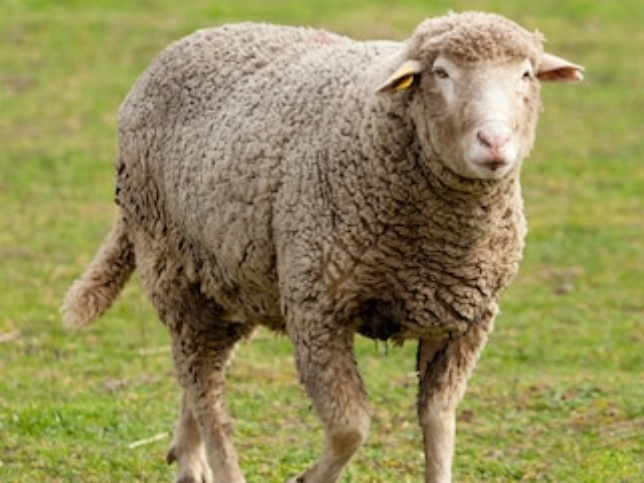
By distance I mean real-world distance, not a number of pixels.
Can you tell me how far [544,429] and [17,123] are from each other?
10.8 meters

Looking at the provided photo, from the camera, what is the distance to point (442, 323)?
13.1 m

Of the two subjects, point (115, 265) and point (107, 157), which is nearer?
point (115, 265)

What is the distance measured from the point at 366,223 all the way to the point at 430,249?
0.23 m

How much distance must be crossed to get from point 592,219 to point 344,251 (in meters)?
10.1

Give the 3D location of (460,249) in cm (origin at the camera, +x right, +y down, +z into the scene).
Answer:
(45, 3, 1300)

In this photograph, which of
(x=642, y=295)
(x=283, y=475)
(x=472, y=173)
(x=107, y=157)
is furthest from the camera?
(x=107, y=157)

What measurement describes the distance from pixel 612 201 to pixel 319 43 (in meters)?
8.81

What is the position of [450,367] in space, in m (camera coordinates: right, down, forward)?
(0.44, 0.43, 13.58)

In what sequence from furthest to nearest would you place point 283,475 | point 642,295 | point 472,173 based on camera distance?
point 642,295, point 283,475, point 472,173

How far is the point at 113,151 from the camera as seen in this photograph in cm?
2513

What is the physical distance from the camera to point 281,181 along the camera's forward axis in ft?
44.3

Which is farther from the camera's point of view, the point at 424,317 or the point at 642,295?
the point at 642,295

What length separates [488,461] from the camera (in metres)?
15.4

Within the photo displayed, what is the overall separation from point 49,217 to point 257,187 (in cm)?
910

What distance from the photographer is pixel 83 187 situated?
23821 mm

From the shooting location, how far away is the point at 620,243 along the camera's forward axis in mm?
21977

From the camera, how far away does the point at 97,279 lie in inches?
614

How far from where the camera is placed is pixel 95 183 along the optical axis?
78.6 feet

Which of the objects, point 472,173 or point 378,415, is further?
point 378,415

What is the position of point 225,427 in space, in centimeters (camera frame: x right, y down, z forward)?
(-35, 67, 1432)

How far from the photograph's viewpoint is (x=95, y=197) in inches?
923

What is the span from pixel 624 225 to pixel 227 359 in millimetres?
8243
